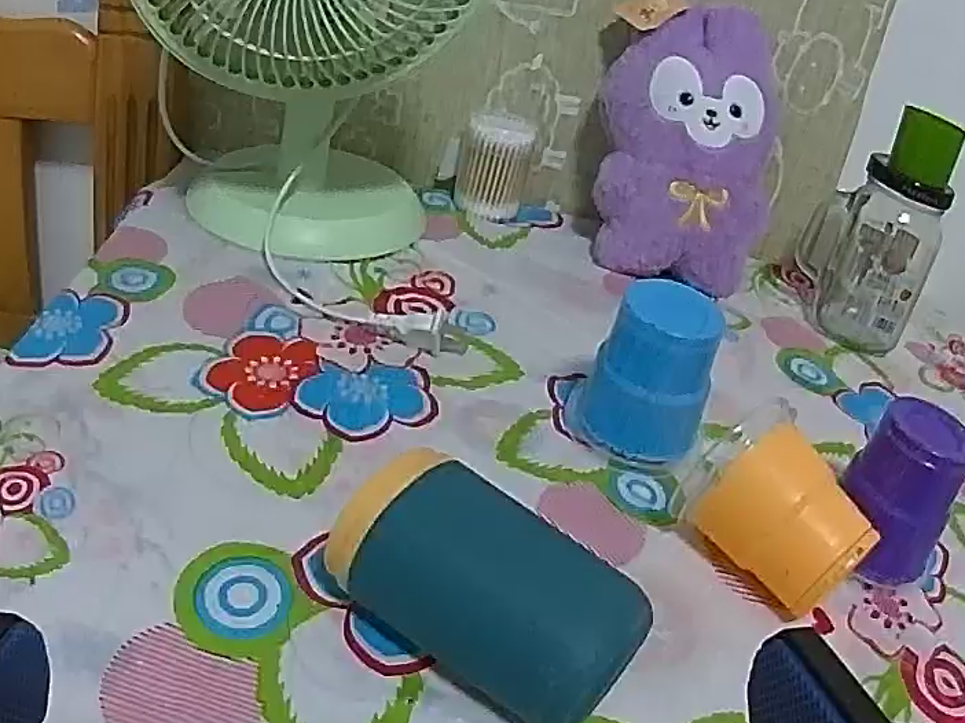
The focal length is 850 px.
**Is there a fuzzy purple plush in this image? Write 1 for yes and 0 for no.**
1

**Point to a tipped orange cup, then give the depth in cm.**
(778, 520), 33.0 cm

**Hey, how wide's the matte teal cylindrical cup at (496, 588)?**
I'd estimate 6.5 cm.

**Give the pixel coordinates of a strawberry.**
I'd need a view that shows the strawberry, and this one doesn't.

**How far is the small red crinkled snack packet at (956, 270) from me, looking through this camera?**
I don't see any small red crinkled snack packet in this image.

